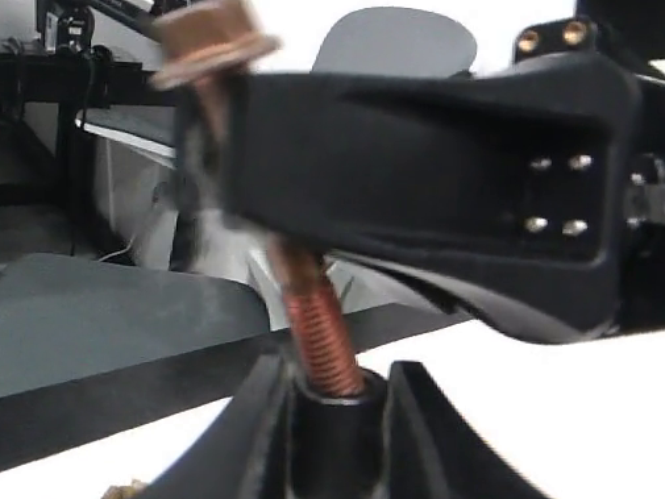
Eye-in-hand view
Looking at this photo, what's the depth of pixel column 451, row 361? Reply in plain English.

Seen from the camera, pixel column 451, row 361 lies at a depth of 22.1 in.

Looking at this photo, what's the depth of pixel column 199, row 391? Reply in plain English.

Seen from the camera, pixel column 199, row 391 lies at a depth of 18.0 in.

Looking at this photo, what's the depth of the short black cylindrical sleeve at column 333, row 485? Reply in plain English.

Seen from the camera, the short black cylindrical sleeve at column 333, row 485 lies at a depth of 4.2 in.

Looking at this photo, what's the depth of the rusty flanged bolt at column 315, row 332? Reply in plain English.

Seen from the camera, the rusty flanged bolt at column 315, row 332 lies at a depth of 4.1 in.

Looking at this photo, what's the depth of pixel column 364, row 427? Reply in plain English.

Seen from the camera, pixel column 364, row 427 lies at a depth of 4.1 in.

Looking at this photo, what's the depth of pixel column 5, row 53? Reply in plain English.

Seen from the camera, pixel column 5, row 53 lies at a depth of 39.3 in.

